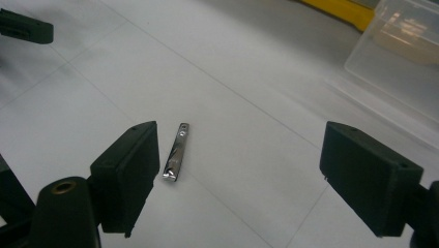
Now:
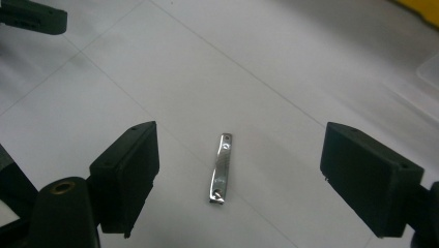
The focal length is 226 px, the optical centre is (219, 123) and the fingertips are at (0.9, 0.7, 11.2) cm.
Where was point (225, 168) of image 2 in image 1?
[180, 152]
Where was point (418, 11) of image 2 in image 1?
[352, 23]
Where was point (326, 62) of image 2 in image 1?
[276, 65]
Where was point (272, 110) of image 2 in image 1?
[227, 104]
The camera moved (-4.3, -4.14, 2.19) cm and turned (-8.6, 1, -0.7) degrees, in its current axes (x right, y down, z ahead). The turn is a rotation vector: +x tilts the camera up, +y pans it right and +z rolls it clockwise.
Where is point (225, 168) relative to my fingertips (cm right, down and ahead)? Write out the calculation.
Match in image 1: (180, 152)
Lens distortion: small
Corrected for the turn = (180, 152) rotated by (8.6, -1, 0.7) degrees = (176, 117)
Disparity in y = 117 - 168 = -51 px
Pixels from centre = 117 - 123 = -6 px
Depth = (focal length · move down - pixels from centre · move ahead) / disparity = (226 · (-4.14) - (-6) · 2.19) / (-51) = (-935.64 - (-13.14)) / (-51) = -922.5 / (-51) = 18.1 cm
Right of the camera = (x - centre x) · depth / focal length = (225 - 219) · 18.1 / 226 = 0.5 cm
Down from the camera = (y - centre y) · depth / focal length = (168 - 123) · 18.1 / 226 = 3.6 cm
Offset = (right, down, depth) - fingertips = (0.5, 3.6, 18.1) - (0.9, 0.7, 11.2) = (-0.4, 2.9, 6.9) cm
Is that point where the fingertips would close? no
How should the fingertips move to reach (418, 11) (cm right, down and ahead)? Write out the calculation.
Match in image 1: (352, 23)
Lens distortion: small
Corrected for the turn = (352, 23) rotated by (8.6, -1, 0.7) degrees = (359, -18)
Disparity in x = 359 - 418 = -59 px
Pixels from centre = 359 - 219 = 140 px
Depth = (focal length · move right - pixels from centre · move ahead) / disparity = (226 · (-4.3) - 140 · 2.19) / (-59) = (-971.8 - 306.6) / (-59) = -1278.4 / (-59) = 21.7 cm
Right of the camera ≈ 19.3 cm
Down from the camera ≈ -10.8 cm
Offset = (right, down, depth) - fingertips = (19.3, -10.8, 21.7) - (0.9, 0.7, 11.2) = (18.4, -11.5, 10.5) cm
Is that point where the fingertips would close? no
